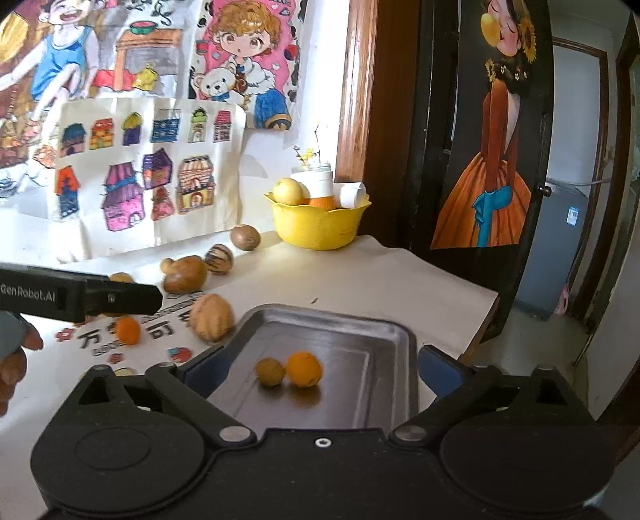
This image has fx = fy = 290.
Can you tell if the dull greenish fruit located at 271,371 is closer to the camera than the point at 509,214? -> Yes.
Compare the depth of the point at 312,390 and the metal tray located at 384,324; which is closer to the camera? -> That's the point at 312,390.
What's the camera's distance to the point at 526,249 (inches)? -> 47.1 in, roughly.
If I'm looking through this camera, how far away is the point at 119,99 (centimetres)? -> Depth: 32.1 cm.
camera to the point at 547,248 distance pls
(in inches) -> I'd say 55.1 in.
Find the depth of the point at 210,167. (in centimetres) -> 50.7 cm.
